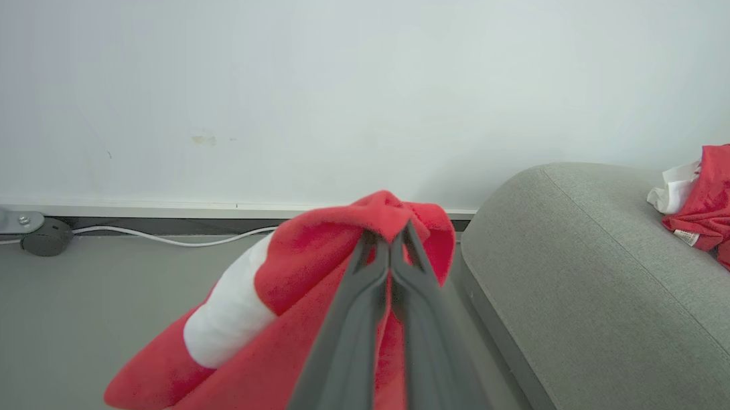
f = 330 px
(1) How far does the surface at (659,102) lie from the point of view of this shot?
[a] 136 centimetres
[b] 63 centimetres
Solution: [b] 63 centimetres
(2) From the camera, how far is the seat seen at (619,311)?
[a] 33 centimetres
[b] 69 centimetres
[c] 16 centimetres
[d] 146 centimetres
Solution: [a] 33 centimetres
(3) From where this photo was taken, how far away is the surface at (582,320)?
[a] 36 centimetres
[b] 289 centimetres
[c] 72 centimetres
[d] 145 centimetres
Solution: [a] 36 centimetres
